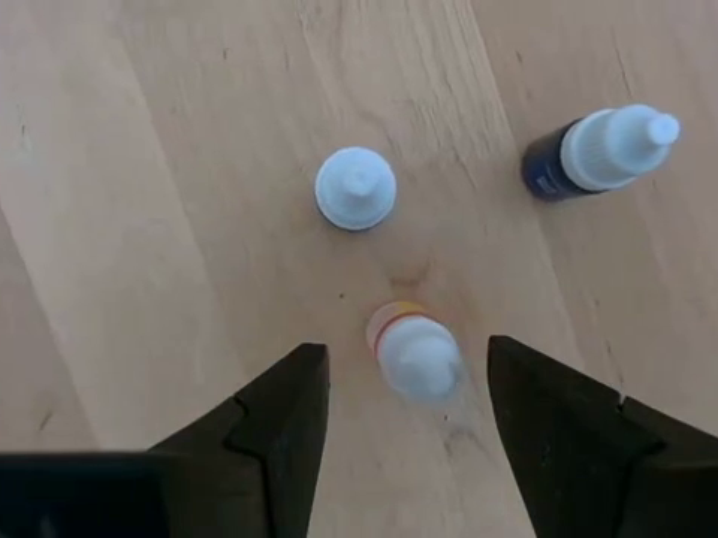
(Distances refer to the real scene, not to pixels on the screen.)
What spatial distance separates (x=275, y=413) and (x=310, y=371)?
16 millimetres

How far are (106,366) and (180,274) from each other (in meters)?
0.03

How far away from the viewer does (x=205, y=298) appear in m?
0.13

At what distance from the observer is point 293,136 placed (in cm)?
13.2

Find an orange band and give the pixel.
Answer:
(407, 307)

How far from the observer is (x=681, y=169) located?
0.450 ft

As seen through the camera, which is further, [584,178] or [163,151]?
[163,151]

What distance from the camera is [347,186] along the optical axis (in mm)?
92

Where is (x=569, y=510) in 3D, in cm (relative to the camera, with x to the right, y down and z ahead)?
(3.2, 3.6, 7.2)

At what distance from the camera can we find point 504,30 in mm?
133

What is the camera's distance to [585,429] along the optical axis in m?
0.07

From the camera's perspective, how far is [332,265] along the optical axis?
134 mm

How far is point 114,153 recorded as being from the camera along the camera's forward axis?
131mm

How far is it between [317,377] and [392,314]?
1.94 inches

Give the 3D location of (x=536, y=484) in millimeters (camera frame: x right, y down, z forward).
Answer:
(30, 37, 82)

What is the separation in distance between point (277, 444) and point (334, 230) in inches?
3.12

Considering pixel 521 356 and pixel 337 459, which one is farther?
pixel 337 459
